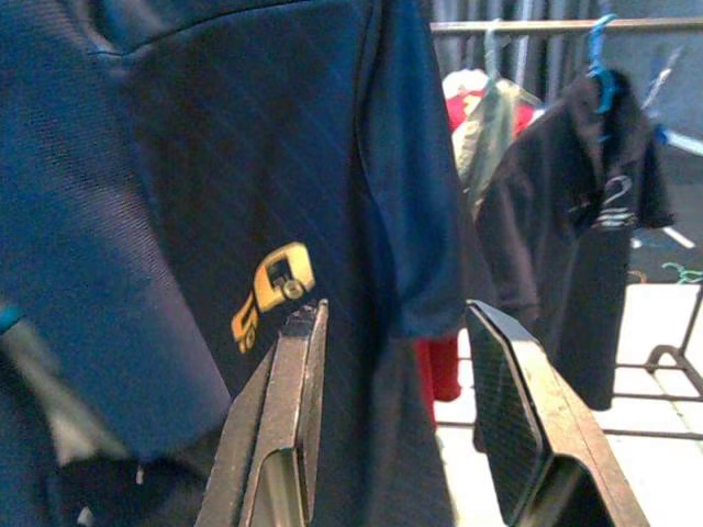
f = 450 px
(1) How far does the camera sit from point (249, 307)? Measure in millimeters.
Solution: 285 mm
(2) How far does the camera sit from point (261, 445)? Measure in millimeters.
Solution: 69 mm
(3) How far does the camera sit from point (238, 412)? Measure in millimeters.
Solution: 76 mm
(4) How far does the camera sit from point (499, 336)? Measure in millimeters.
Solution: 92 mm
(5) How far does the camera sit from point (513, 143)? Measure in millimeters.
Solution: 583 mm
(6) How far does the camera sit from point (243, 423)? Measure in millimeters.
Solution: 74 mm
